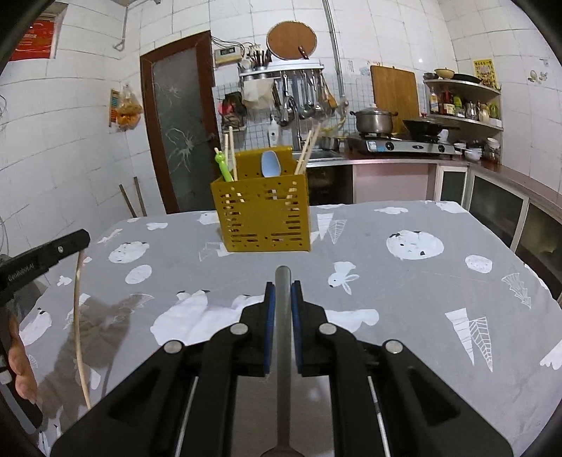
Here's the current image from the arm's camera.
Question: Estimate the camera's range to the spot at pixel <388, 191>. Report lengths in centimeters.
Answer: 115.8 cm

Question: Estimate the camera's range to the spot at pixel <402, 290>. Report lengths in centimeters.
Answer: 24.5 cm

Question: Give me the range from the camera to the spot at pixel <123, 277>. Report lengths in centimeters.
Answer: 33.0 cm

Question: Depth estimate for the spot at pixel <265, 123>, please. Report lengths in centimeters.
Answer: 144.7 cm

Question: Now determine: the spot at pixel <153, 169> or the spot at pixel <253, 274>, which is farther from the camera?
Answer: the spot at pixel <153, 169>

